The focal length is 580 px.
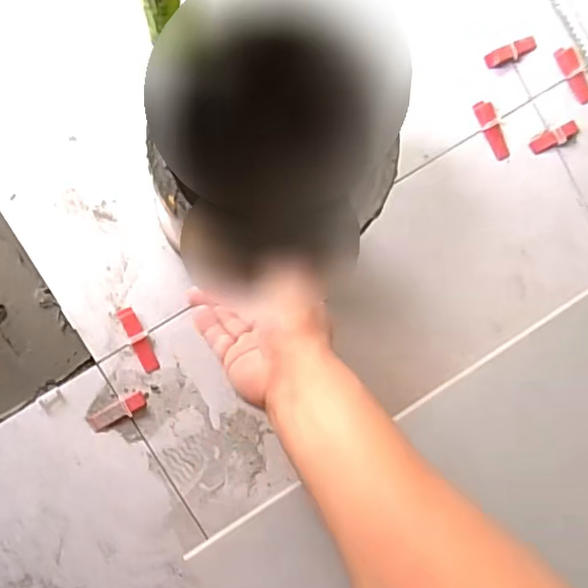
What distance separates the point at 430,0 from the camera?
0.929 meters

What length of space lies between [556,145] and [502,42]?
17.1cm

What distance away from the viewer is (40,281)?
718 mm

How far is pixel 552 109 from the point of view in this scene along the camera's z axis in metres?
0.955

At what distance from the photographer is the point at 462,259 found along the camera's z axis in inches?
35.67

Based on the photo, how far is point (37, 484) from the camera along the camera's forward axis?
2.240 ft

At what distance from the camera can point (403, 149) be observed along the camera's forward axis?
90.2cm

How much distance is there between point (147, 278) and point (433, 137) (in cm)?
45.9

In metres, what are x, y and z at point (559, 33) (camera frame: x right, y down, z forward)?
(0.380, -0.373, 0.966)

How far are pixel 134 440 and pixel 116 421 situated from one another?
0.115ft

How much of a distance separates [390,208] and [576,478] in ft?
1.514

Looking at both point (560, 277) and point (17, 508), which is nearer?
point (17, 508)

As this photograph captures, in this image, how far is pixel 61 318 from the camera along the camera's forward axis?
722 mm

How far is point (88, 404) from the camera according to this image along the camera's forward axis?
716 millimetres

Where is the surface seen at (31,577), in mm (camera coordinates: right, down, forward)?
(-338, 366, 667)

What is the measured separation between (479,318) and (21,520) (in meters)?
0.713

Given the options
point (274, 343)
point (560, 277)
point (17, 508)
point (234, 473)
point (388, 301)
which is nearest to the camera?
point (274, 343)

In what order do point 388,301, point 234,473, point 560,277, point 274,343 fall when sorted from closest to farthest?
point 274,343 < point 234,473 < point 388,301 < point 560,277

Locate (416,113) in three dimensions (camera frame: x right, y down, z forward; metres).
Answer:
(0.169, -0.252, 0.904)

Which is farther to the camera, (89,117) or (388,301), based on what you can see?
(388,301)

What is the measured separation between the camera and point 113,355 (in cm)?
73.3

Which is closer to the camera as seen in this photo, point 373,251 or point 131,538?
point 131,538

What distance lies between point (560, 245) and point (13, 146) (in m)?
0.806
